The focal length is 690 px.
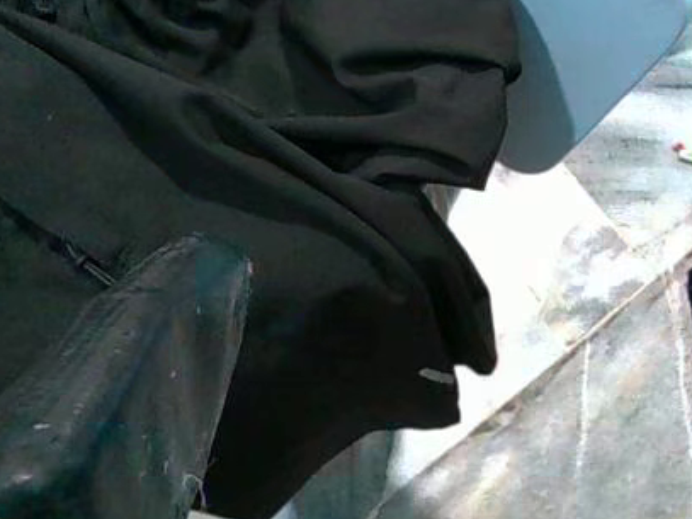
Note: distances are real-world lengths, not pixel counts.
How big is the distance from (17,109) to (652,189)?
103.4 cm

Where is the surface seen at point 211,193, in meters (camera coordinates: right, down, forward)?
(-0.057, -0.029, 0.302)

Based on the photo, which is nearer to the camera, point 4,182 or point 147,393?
point 147,393

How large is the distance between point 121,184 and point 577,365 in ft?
2.642

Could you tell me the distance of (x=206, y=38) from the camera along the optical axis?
38.8cm

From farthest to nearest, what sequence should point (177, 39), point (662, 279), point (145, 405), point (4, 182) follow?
point (662, 279) → point (177, 39) → point (4, 182) → point (145, 405)

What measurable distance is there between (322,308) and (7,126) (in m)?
0.147

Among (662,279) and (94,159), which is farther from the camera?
(662,279)

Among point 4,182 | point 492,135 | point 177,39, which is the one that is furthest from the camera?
point 177,39

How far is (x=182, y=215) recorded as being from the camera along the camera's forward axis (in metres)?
0.297

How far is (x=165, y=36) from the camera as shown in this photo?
374mm

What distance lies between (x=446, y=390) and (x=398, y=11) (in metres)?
0.215

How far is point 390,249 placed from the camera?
308 millimetres

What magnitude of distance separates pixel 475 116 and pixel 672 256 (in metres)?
0.863

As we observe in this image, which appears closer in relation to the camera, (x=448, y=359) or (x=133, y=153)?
(x=133, y=153)

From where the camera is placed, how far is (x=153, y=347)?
2.82 inches

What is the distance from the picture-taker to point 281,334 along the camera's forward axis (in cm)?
29.8

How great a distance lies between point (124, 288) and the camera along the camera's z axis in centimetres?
8.1

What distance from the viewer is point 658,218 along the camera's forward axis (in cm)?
106.9

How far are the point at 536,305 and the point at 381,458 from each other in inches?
12.48

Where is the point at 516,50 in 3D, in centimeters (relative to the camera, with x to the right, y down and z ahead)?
(9.0, -11.0, 34.5)

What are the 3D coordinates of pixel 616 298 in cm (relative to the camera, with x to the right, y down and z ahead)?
(41.3, 6.0, 100.1)

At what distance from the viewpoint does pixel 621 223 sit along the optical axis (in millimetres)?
1057
